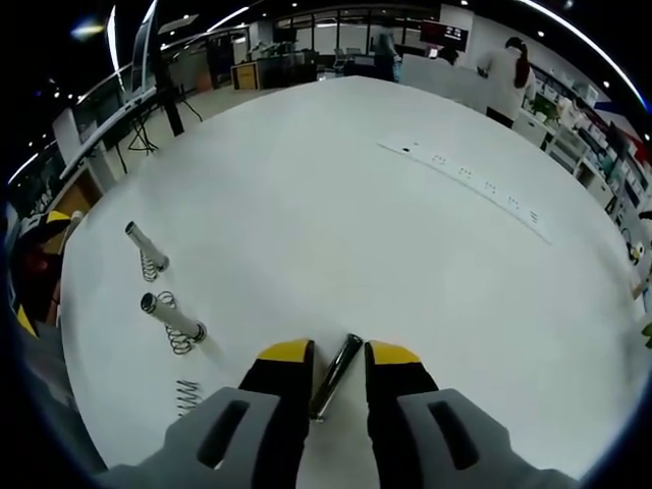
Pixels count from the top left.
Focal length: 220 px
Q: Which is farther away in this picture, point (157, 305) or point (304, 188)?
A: point (304, 188)
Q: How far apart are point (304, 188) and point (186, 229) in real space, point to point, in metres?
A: 0.135 m
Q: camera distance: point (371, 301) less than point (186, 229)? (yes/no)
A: yes
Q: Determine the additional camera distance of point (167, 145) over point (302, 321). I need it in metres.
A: 0.208 m
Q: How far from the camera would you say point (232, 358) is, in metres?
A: 0.122 m
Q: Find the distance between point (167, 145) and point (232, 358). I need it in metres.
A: 0.504 m
